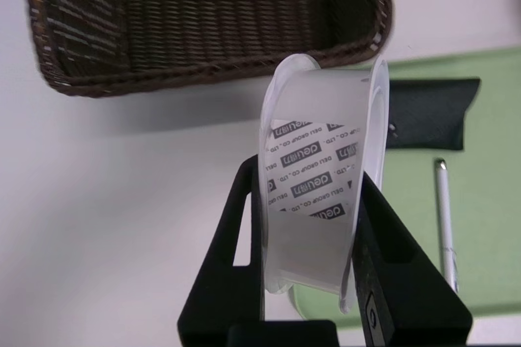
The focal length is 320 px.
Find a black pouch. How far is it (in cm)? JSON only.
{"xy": [427, 113], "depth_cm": 29.8}
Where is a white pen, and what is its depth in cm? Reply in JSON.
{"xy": [445, 221], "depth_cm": 32.2}
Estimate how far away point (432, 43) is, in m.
0.34
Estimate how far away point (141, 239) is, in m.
0.35
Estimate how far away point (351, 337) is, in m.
0.32
